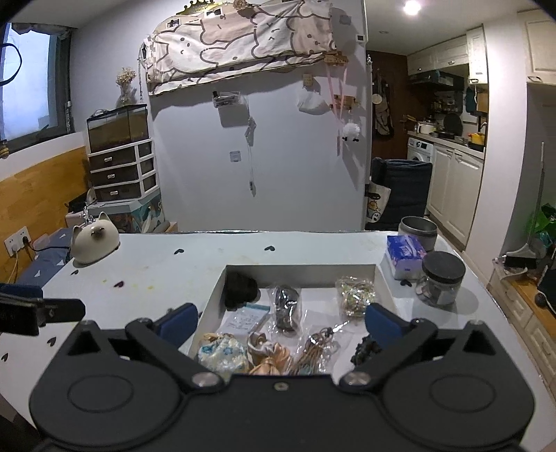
- I need the depth offset of point x=435, y=148 relative to point x=309, y=206, please. Give it in mm.
- 834 millimeters
- Point x=266, y=301 and point x=186, y=29: which of them is farther from the lens?
- point x=186, y=29
- What's the camera depth reading for point x=320, y=35? Give it in mm.
- 890 millimeters
- Let me know the depth of point x=126, y=110. Give it in mm.
- 969 millimeters
- What's the range from the camera to point x=239, y=437? Give it in mm.
- 38 millimeters
